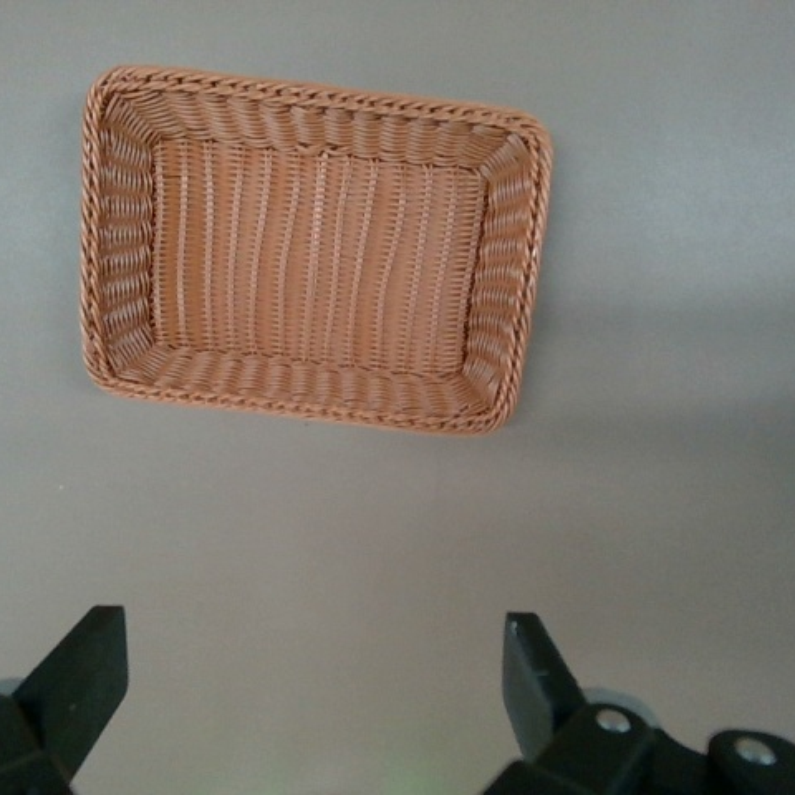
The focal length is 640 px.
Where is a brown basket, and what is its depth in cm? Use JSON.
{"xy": [305, 249], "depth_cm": 53.8}
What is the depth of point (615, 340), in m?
0.556
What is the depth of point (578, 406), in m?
0.568
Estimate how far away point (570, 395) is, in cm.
56.6
